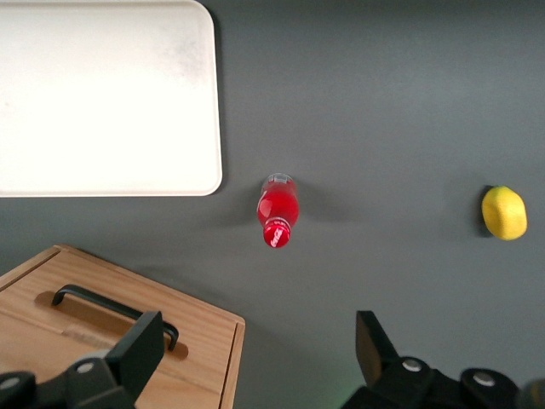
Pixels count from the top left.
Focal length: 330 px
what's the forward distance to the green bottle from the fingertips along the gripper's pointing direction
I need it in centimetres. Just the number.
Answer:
not in frame
